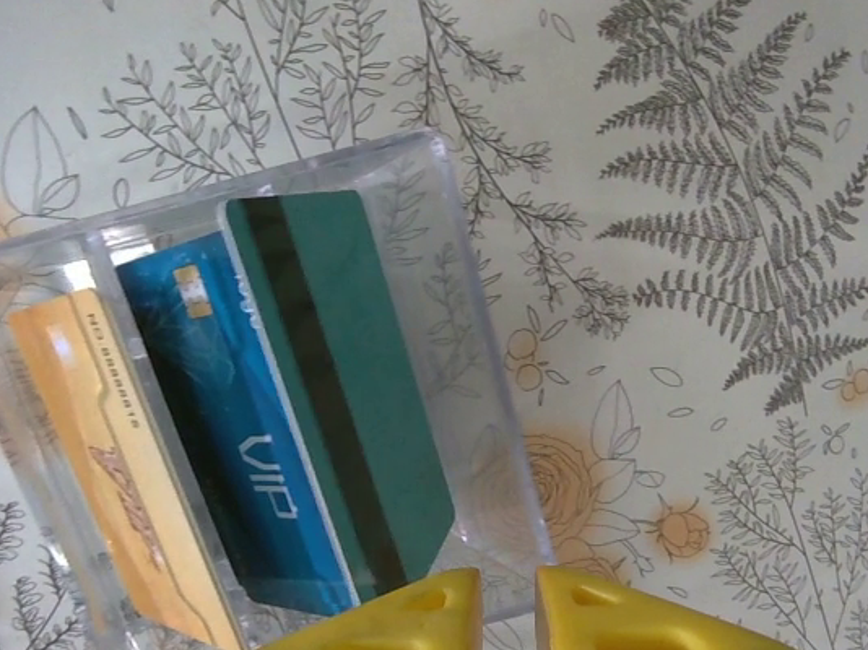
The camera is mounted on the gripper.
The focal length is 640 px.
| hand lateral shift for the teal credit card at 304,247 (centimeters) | left by 4.2 |
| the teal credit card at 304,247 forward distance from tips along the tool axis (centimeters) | 6.2 |
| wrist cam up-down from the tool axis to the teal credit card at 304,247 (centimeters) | up by 3.5 |
